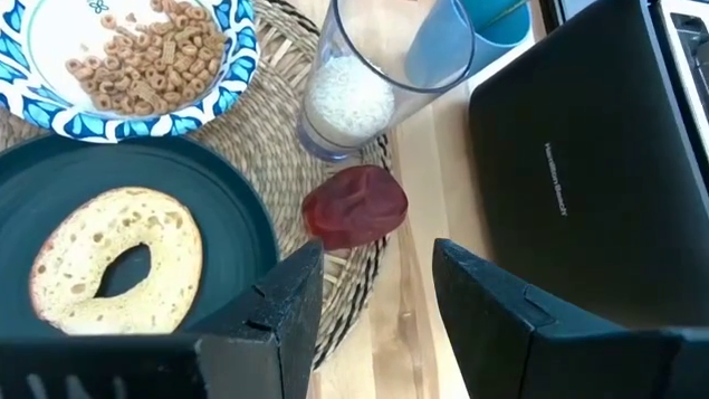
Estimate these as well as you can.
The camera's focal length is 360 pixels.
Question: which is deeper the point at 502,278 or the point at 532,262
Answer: the point at 532,262

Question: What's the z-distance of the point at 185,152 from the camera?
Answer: approx. 25.7 centimeters

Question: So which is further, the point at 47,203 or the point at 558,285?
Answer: the point at 558,285

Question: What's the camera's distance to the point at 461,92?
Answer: approx. 39.4 centimeters

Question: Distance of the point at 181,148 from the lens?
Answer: approx. 25.6 centimeters

